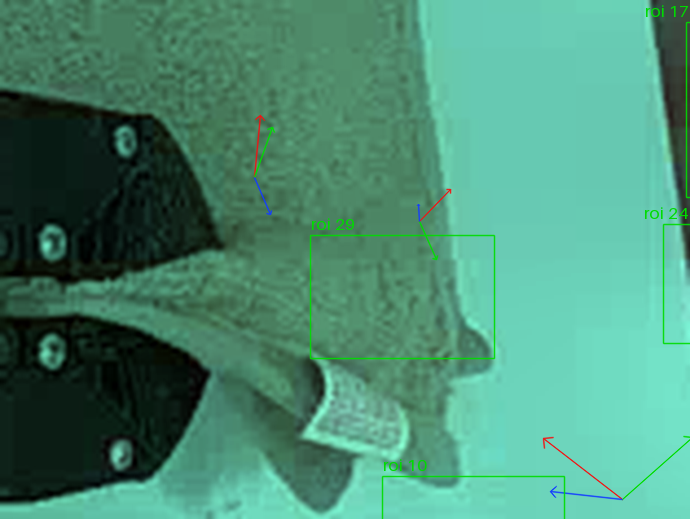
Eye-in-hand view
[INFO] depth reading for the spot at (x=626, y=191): 15.9 inches
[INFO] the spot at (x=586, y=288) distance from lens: 14.8 inches
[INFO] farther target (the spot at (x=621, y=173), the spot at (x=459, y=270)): the spot at (x=621, y=173)
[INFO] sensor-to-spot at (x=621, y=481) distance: 14.7 inches
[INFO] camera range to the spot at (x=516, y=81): 14.2 inches
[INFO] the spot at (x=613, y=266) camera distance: 15.4 inches
